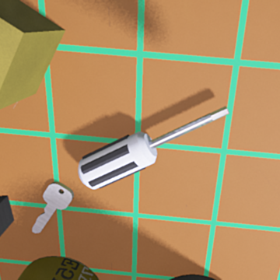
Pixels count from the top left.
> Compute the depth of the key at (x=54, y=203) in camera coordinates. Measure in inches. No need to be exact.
Maybe 9 in.
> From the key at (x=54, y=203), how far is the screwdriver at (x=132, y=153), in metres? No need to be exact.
About 0.08 m, straight-line.
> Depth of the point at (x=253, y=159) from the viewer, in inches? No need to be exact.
Approximately 7 in.
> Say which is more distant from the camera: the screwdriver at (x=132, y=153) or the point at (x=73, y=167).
The point at (x=73, y=167), it's more distant.
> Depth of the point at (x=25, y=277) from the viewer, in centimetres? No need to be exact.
23 cm, roughly.
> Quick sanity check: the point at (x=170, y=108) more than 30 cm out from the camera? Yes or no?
No
